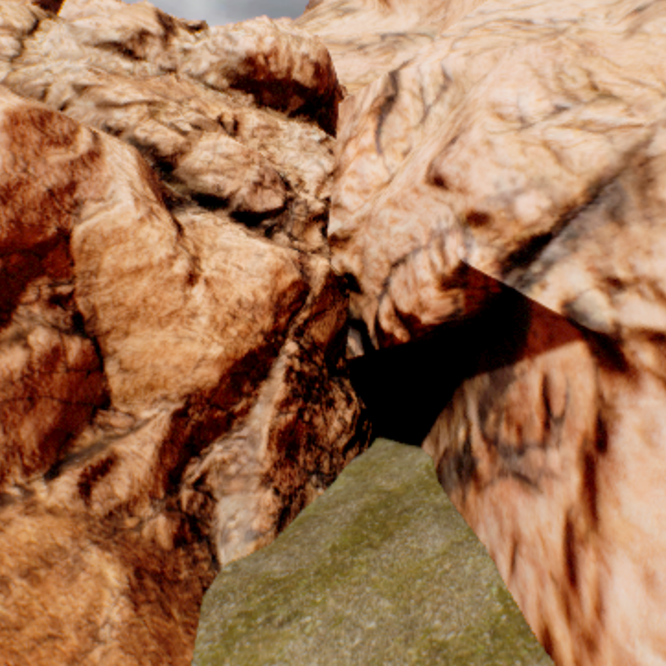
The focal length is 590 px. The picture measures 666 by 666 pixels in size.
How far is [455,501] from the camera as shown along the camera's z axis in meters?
11.4

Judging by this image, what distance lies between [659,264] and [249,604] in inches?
312

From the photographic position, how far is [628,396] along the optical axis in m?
6.57

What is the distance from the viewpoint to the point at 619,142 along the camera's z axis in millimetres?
7181

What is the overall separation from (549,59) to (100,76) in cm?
839

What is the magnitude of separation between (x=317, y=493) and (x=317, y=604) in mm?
3413

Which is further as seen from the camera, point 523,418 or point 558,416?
point 523,418

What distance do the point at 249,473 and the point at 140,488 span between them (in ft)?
6.98

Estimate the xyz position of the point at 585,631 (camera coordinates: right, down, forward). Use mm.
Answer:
(2903, 3339, 7113)

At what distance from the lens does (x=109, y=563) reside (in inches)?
351

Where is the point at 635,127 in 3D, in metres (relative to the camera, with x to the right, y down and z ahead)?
(4.00, -2.72, 7.25)

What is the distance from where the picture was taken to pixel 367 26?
29795 millimetres

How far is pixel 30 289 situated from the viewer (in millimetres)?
8411

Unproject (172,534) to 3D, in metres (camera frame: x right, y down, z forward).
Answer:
(-2.58, 3.17, 10.31)

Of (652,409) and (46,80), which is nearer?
(652,409)

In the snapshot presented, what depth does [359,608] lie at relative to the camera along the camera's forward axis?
9412 mm

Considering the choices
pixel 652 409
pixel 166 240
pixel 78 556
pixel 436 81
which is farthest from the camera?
pixel 436 81

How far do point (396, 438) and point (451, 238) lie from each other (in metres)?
7.35

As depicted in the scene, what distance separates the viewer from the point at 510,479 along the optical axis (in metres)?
9.17

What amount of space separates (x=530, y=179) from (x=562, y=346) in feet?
7.68

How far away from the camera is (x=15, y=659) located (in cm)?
721

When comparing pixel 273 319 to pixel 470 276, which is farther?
pixel 273 319

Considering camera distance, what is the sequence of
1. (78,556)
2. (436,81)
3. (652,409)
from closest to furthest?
(652,409), (78,556), (436,81)
